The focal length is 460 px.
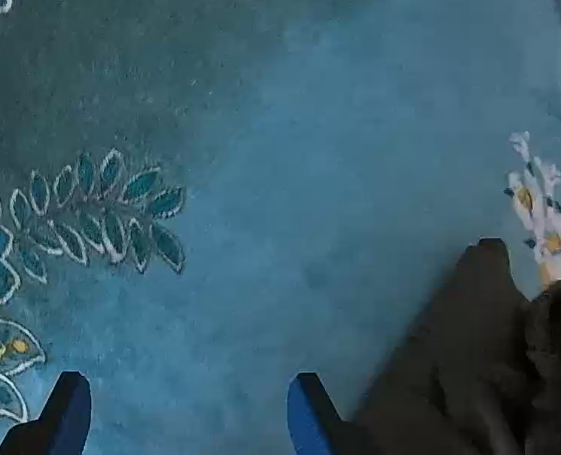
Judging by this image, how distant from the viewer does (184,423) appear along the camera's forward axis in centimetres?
24.0

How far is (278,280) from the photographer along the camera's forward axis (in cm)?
26.5

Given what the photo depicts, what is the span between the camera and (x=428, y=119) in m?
0.321

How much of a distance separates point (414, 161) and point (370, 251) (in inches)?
2.90

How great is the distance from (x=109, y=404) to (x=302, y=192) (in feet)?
0.530

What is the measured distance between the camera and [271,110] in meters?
0.262

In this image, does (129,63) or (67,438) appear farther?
(129,63)

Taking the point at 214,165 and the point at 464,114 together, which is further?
the point at 464,114

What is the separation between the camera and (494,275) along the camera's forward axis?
32.0 cm

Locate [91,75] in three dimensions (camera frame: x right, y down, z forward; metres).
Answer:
(-0.094, -0.081, 0.216)

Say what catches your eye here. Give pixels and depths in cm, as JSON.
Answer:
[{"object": "teal floral blanket", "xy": [226, 170], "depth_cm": 25.0}]

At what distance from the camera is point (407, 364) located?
0.299 m

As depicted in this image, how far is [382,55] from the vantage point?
30.2 cm

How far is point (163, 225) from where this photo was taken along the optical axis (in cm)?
23.5

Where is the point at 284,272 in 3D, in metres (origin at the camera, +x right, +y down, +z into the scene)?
(0.002, 0.026, 0.266)

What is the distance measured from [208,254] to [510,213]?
27.2 centimetres

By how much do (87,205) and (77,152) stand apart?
0.028 m

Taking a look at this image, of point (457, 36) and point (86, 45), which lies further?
point (457, 36)
